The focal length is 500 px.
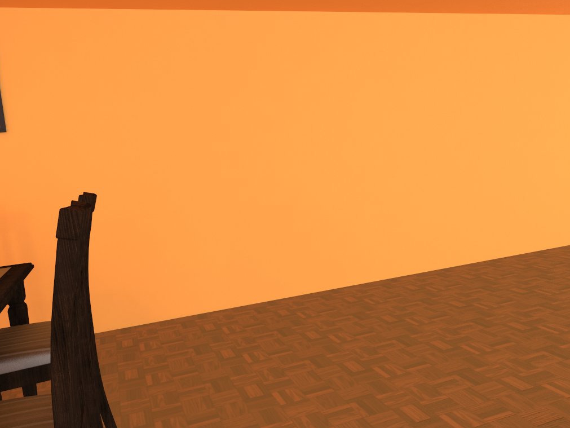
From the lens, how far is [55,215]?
8.58ft

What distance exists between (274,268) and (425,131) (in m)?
1.37

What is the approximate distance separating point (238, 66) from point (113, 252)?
1.26 meters

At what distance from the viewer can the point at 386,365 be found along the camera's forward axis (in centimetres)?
199

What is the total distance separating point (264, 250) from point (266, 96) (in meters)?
0.92

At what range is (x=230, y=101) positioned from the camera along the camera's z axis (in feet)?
9.46

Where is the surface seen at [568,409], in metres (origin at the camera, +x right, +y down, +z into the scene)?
(0.88, 0.61, 1.55)

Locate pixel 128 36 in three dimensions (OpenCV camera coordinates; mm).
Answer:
(-836, -950, 2675)

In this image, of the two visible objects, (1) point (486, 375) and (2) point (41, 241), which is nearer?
(1) point (486, 375)

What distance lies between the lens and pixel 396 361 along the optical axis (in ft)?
6.60

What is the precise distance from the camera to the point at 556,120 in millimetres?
3714

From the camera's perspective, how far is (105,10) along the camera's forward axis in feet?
8.61

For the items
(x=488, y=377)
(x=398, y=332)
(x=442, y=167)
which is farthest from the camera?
(x=442, y=167)

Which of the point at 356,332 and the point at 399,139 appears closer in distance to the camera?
the point at 356,332

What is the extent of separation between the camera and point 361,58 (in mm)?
3142

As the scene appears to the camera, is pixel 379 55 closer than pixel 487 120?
Yes

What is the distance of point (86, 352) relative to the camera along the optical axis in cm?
134

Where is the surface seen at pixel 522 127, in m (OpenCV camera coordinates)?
(1.71, -0.62, 3.61)

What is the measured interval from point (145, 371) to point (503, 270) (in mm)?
2329

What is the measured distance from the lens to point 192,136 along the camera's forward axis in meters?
2.83

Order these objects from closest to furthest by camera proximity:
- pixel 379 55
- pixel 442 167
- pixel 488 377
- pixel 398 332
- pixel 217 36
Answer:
pixel 488 377
pixel 398 332
pixel 217 36
pixel 379 55
pixel 442 167

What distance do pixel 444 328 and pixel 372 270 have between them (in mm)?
979

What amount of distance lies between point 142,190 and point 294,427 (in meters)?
1.63
